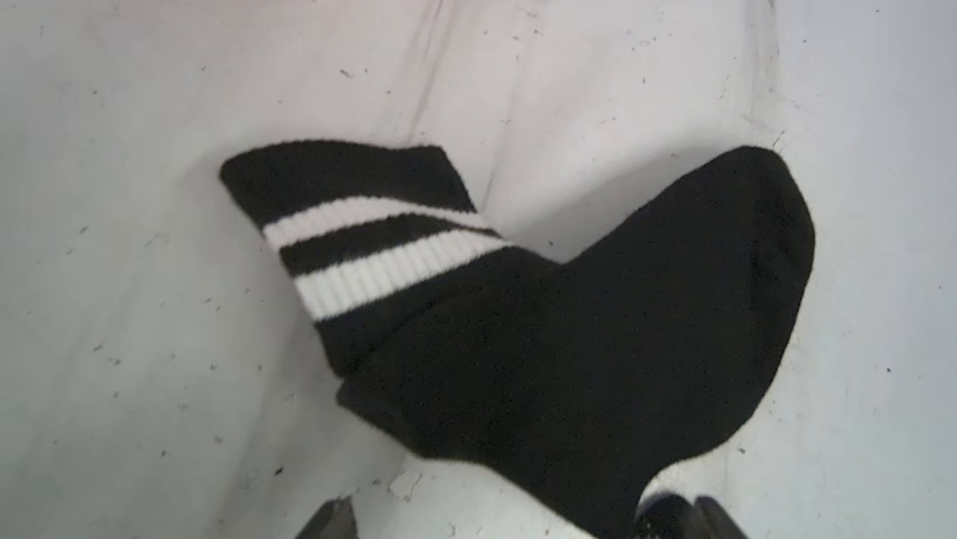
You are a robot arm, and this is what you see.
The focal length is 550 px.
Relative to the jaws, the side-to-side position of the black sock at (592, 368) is 1 inch right.
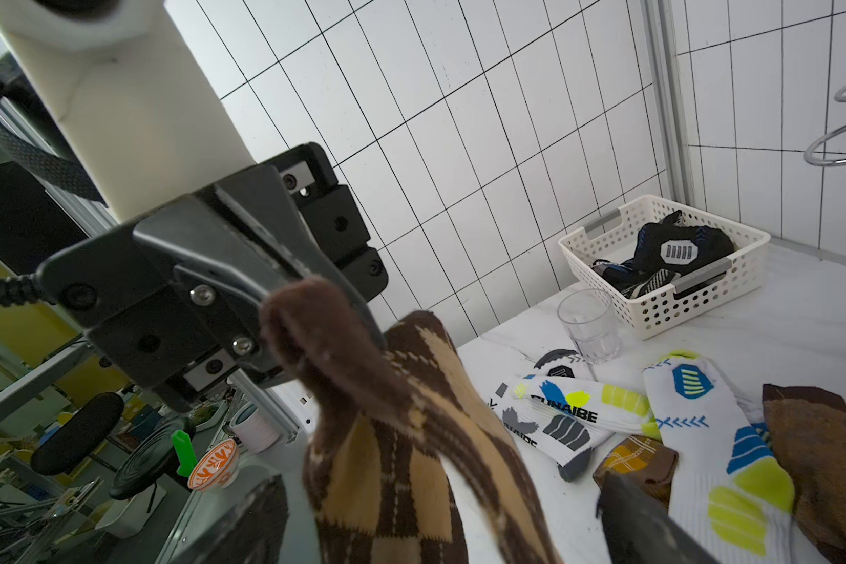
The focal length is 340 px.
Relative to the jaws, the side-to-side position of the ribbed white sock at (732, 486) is 11 inches right.
